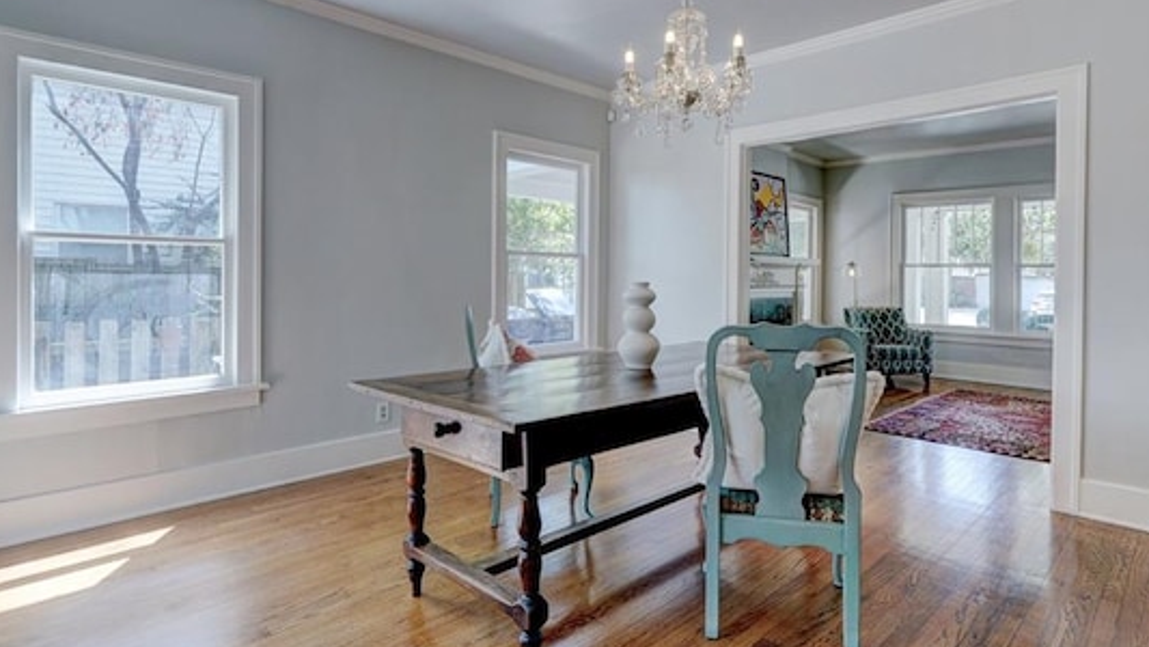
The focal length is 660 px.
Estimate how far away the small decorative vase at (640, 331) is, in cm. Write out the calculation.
Edge pixels: (638, 281), (638, 370)
Real size ≈ 36.5 cm
Size in pixels = 370 - 281 = 89 px
Distance from the camera = focal length * real size / size in pixels = 660 * 36.5 / 89 = 270.7 cm
